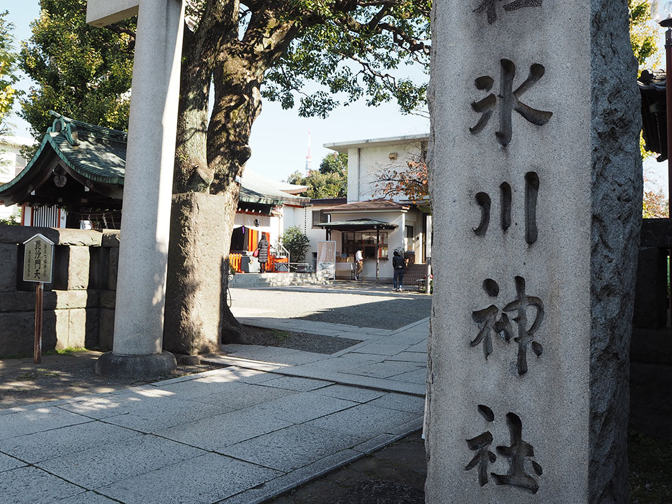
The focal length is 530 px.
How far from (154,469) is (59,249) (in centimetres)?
526

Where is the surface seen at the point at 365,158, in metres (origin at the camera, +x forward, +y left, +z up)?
(30.14, -1.71, 5.38)

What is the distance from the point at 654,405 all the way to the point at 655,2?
6045 mm

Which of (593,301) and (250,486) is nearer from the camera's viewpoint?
(593,301)

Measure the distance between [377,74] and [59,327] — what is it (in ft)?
26.5

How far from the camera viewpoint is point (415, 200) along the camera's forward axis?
73.9 ft

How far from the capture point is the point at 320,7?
8.16 meters

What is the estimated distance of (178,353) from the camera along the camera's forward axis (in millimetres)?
7092

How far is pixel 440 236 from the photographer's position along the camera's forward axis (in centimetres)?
291

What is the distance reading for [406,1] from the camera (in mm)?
9206

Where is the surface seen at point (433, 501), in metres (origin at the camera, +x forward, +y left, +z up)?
(2.81, -0.52, -1.33)

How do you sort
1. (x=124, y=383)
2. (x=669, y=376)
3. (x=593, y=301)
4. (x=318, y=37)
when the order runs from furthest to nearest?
(x=318, y=37), (x=124, y=383), (x=669, y=376), (x=593, y=301)

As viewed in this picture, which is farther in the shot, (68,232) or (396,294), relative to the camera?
(396,294)

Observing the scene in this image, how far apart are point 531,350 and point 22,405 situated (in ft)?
15.1

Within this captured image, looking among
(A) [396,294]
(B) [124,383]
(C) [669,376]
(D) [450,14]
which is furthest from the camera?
(A) [396,294]

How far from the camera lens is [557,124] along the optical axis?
260cm

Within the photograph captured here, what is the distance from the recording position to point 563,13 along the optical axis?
2.60 meters

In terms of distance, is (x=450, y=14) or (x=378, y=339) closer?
(x=450, y=14)

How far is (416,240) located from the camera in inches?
1111

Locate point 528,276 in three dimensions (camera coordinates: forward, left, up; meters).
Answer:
(2.63, -0.96, -0.12)

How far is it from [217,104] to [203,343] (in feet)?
12.5

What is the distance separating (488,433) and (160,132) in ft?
17.8

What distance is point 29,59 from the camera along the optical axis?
56.9ft
